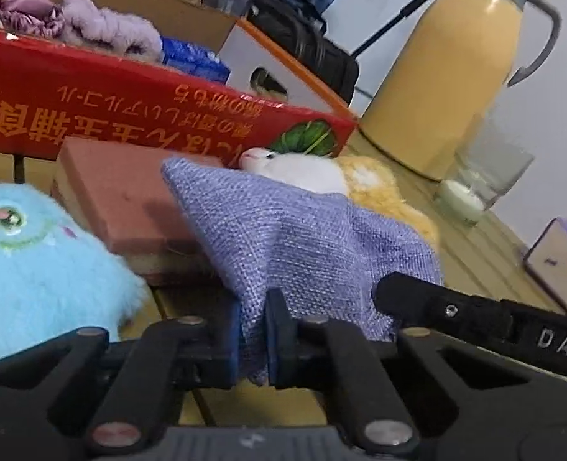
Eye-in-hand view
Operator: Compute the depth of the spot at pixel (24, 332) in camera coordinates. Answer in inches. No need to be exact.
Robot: about 5 inches
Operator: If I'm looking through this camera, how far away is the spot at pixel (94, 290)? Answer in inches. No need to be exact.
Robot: about 6 inches
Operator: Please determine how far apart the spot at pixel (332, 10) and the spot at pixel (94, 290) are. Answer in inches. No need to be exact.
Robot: about 48 inches
